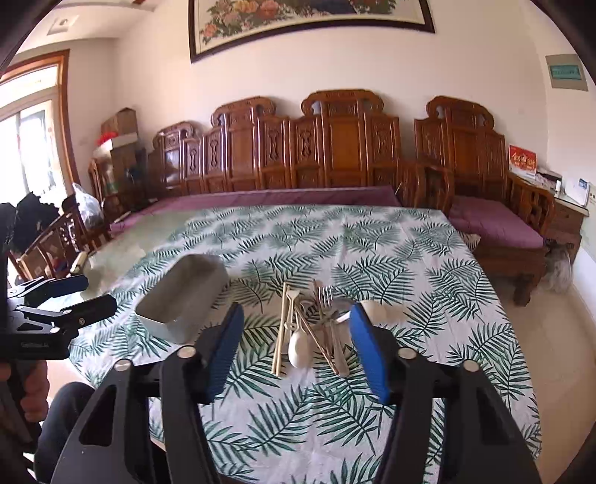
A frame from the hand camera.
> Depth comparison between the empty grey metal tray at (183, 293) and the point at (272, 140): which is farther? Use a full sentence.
When the empty grey metal tray at (183, 293) and the point at (272, 140) are compared by camera distance, the farther is the point at (272, 140).
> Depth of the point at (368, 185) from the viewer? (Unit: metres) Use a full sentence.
The range from the camera to the point at (368, 185) is 1.333 metres.
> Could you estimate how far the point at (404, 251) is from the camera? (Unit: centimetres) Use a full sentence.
The depth of the point at (404, 251) is 51.8 centimetres.
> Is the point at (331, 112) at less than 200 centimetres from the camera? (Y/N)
Y
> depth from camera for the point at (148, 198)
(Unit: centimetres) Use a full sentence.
The point at (148, 198) appears at a camera distance of 176.3 centimetres.
